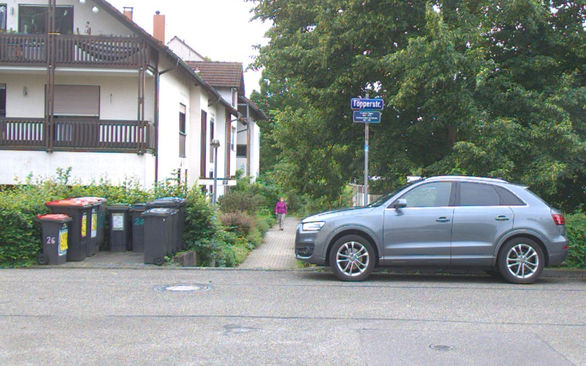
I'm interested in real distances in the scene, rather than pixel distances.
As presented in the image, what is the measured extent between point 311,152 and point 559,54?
262 inches

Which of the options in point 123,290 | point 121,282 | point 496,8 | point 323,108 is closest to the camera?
point 123,290

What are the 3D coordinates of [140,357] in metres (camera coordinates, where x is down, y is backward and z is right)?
(1.43, -7.12, -1.30)

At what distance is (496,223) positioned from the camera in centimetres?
1225

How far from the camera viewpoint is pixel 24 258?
14.9 m

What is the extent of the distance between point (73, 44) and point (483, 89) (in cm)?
1695

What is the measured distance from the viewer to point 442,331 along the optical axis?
818cm

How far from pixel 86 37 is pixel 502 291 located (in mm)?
22737

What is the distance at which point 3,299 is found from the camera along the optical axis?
10454 millimetres

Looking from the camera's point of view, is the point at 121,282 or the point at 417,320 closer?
the point at 417,320

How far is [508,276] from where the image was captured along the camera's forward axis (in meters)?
12.3

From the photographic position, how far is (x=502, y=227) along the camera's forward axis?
482 inches

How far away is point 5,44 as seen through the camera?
29318 millimetres

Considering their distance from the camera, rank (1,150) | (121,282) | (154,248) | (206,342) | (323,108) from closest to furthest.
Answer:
1. (206,342)
2. (121,282)
3. (154,248)
4. (323,108)
5. (1,150)

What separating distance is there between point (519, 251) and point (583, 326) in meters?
3.78

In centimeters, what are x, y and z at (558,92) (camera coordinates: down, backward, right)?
(-172, -1588, 527)

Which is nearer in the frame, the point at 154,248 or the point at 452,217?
the point at 452,217

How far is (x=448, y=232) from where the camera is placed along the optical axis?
12.3 meters

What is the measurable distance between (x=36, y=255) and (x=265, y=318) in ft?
24.7

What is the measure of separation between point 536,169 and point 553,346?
8.66 m

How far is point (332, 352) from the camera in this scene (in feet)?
23.5

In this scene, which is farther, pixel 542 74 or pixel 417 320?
pixel 542 74

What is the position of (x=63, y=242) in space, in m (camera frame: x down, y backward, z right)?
(1.01, -14.85, -4.08)
